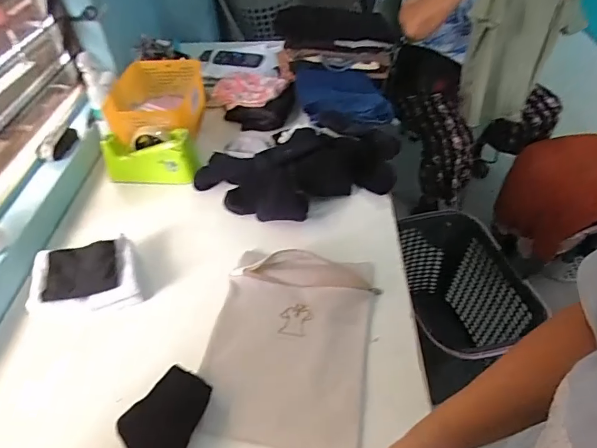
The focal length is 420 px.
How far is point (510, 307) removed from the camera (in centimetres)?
116.4

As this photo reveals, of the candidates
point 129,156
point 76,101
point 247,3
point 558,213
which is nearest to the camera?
point 129,156

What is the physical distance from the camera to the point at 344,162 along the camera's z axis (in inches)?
35.58

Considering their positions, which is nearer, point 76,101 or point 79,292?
point 79,292

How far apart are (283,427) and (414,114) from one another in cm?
119.8

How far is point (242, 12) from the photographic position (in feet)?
6.369

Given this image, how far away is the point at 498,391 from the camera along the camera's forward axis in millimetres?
392

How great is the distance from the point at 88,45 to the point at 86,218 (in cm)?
47.9

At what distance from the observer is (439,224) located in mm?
1295

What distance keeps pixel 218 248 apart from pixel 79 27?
681mm

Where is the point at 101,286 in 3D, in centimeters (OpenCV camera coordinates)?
(-32.4, 10.4, 70.1)

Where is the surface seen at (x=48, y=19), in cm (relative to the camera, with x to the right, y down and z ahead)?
(-64.7, -52.8, 110.5)

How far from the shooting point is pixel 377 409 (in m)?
0.592

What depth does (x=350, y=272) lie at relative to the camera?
0.746 metres

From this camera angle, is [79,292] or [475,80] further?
[475,80]

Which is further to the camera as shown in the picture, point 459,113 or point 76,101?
point 459,113

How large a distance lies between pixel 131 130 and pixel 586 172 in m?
1.363

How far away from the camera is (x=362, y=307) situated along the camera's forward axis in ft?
2.284

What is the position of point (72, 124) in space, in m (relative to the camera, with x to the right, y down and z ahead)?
(-0.555, -0.244, 1.049)

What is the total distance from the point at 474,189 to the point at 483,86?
2.325 feet

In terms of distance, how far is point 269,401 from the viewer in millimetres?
602

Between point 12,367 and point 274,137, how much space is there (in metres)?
0.683

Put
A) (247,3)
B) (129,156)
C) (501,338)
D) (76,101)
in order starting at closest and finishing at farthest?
1. (129,156)
2. (76,101)
3. (501,338)
4. (247,3)
